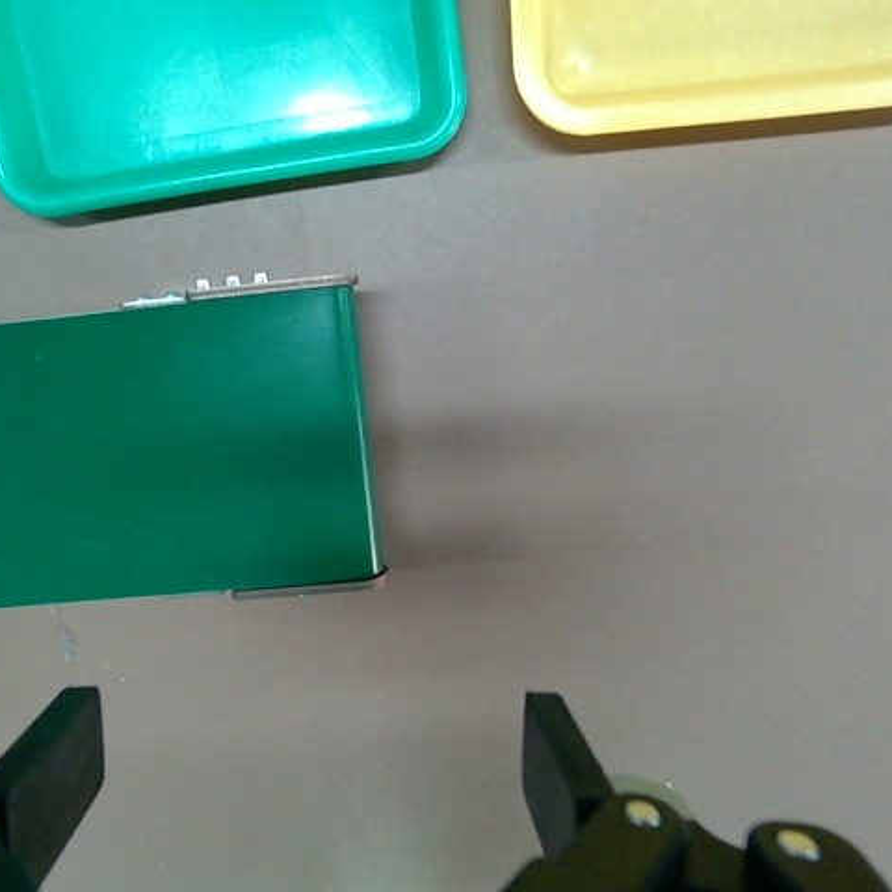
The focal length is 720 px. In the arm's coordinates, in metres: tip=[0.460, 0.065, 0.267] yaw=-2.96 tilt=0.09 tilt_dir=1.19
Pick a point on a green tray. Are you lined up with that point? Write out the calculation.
Green tray: at (112, 103)
Where the gripper would land: (361, 488)
Offset right in the image ~ -0.135 m
Offset up in the image ~ 0.204 m
Image right, in the arm's axes = (cos(yaw), sin(yaw)) = (cos(-2.96), sin(-2.96)) = (-0.984, -0.181)
Image up, in the arm's axes = (-sin(yaw), cos(yaw)) = (0.181, -0.984)
Move = offset right * image right + offset up * image up = -0.135 * (-0.984, -0.181) + 0.204 * (0.181, -0.984) = (0.170, -0.176) m
Goal = tip + move = (0.460, 0.065) + (0.170, -0.176) = (0.630, -0.111) m
Distance to move = sqrt(0.170**2 + (-0.176)**2) = 0.245 m
Lined up (within 0.02 m)? 0.245 >= 0.02, so no
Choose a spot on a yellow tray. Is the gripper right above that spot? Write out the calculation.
Yellow tray: at (604, 65)
Where the gripper would land: (361, 488)
Offset right in the image ~ 0.130 m
Offset up in the image ~ 0.215 m
Image right, in the arm's axes = (cos(yaw), sin(yaw)) = (cos(-2.96), sin(-2.96)) = (-0.984, -0.181)
Image up, in the arm's axes = (-sin(yaw), cos(yaw)) = (0.181, -0.984)
Move = offset right * image right + offset up * image up = 0.130 * (-0.984, -0.181) + 0.215 * (0.181, -0.984) = (-0.089, -0.235) m
Goal = tip + move = (0.460, 0.065) + (-0.089, -0.235) = (0.371, -0.170) m
Distance to move = sqrt((-0.089)**2 + (-0.235)**2) = 0.251 m
Lined up (within 0.02 m)? 0.251 >= 0.02, so no
